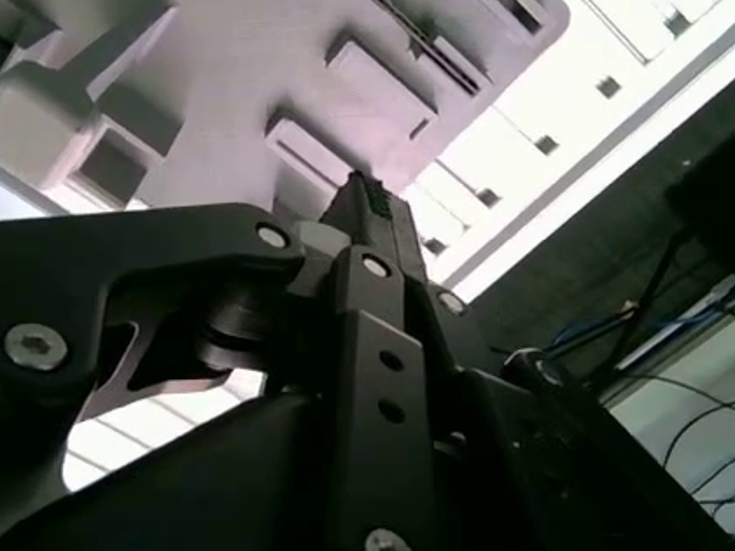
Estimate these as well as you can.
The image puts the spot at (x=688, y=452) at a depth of 147.3 cm.
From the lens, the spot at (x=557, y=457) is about 9.2 cm away.
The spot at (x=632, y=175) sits 125.0 cm from the camera.
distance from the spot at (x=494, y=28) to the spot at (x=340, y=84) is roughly 7.5 cm
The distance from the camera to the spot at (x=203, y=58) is 31.9 cm.
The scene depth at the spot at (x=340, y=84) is 32.8 cm.
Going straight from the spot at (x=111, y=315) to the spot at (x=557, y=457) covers 6.1 cm.
